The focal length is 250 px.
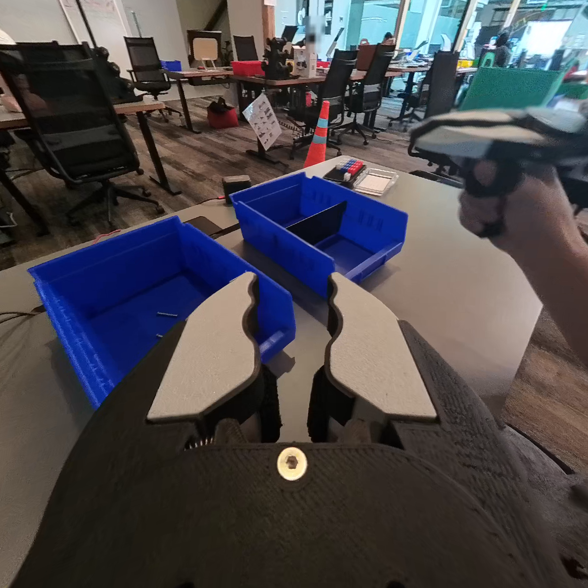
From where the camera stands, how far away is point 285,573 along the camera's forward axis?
0.04 meters

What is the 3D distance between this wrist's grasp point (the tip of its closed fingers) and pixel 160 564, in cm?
11.9

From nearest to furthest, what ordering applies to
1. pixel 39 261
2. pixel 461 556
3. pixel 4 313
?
pixel 461 556
pixel 4 313
pixel 39 261

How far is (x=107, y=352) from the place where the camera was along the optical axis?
13.83 inches

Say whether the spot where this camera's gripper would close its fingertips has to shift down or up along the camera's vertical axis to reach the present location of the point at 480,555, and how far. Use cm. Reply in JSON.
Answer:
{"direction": "down", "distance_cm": 5.1}

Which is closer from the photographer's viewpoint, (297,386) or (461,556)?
(461,556)

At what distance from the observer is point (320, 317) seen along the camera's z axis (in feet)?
1.35

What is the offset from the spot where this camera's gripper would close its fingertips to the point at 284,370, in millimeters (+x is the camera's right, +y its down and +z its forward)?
(-12, 116, 199)

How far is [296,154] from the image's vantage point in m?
3.27

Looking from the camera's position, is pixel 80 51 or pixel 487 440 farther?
pixel 80 51

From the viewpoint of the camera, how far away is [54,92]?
1375 millimetres

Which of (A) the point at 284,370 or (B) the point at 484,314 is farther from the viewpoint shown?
(B) the point at 484,314

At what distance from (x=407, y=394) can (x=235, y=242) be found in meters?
0.54

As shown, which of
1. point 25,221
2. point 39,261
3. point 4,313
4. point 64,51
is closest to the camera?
point 4,313

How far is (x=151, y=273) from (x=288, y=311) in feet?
0.94

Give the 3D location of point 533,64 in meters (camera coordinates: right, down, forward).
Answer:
(3.626, -3.482, 3.738)

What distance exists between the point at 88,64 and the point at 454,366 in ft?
7.24

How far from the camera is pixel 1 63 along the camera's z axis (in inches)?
46.76

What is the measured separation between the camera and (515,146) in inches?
7.76

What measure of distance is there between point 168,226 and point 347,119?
498.5 centimetres

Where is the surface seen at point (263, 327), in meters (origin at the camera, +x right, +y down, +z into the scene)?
(-0.046, 0.051, 0.376)

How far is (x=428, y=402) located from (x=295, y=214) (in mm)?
630

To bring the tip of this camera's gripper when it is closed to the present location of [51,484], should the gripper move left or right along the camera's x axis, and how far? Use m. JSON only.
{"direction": "left", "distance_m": 0.246}

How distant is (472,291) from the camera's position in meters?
0.46

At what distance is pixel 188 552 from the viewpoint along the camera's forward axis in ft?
0.13

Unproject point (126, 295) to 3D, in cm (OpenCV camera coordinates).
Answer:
(-28.9, 0.2, 42.7)

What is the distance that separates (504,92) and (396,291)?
5.942 feet
